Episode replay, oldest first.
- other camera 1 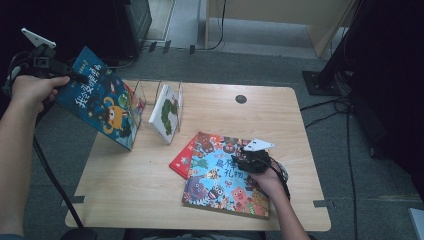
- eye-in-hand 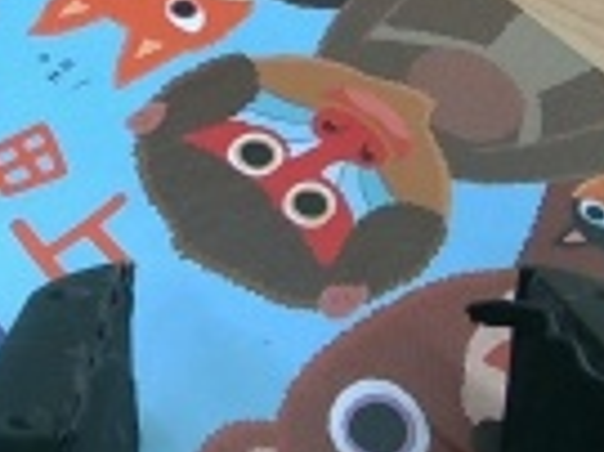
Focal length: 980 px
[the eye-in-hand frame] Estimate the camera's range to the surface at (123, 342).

Somewhere near 87 mm.

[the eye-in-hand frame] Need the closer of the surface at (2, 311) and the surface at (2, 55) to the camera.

Looks like the surface at (2, 311).

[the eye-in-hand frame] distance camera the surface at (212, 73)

I'd estimate 142 mm.

